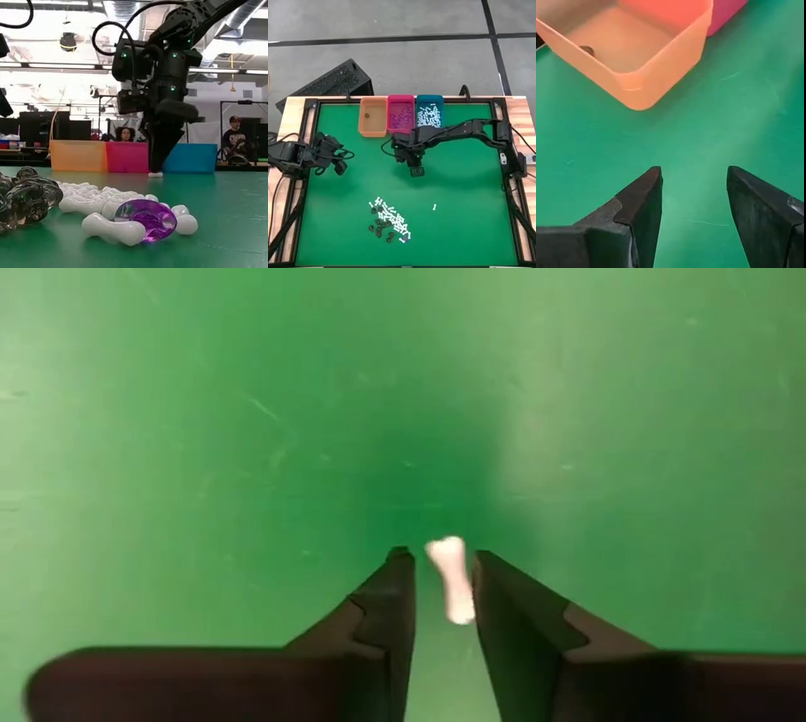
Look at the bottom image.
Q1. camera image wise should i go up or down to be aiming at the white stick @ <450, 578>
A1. down

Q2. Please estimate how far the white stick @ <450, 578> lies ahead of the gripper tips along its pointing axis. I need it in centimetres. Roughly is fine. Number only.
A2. 2

